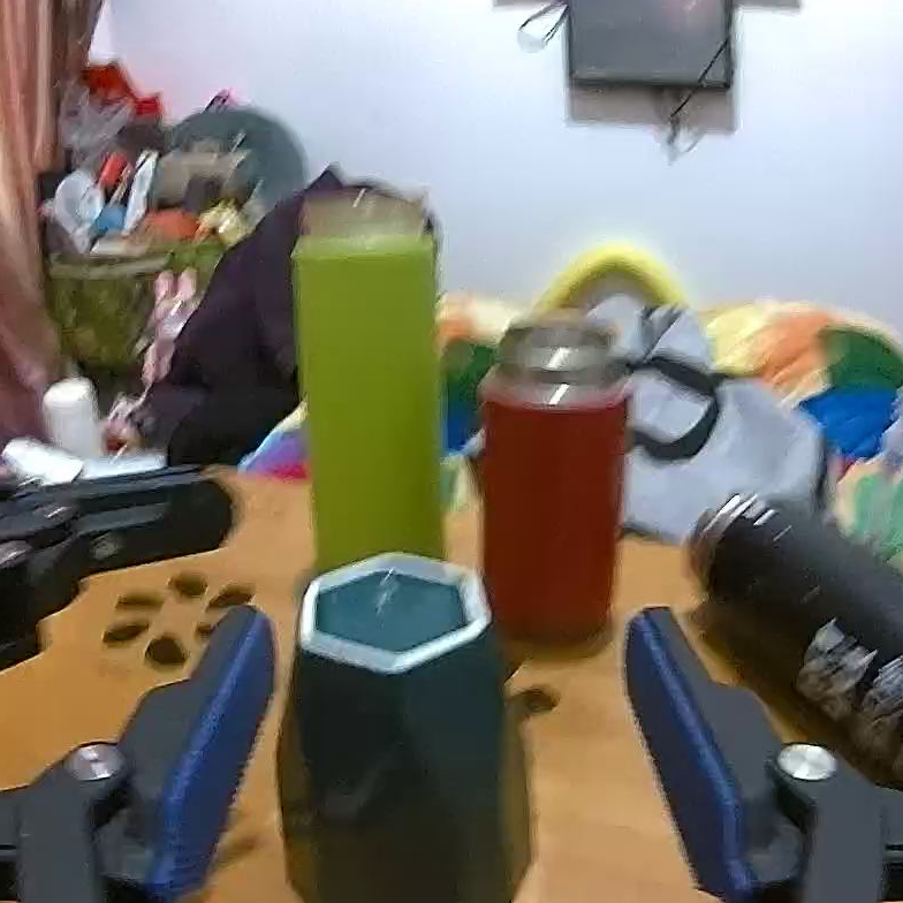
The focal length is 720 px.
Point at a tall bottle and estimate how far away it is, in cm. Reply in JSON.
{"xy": [365, 266], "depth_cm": 27.4}
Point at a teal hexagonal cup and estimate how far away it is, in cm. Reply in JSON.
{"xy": [403, 781], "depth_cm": 14.6}
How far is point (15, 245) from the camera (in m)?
1.67
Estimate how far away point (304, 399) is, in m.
0.31
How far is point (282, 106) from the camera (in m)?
1.88
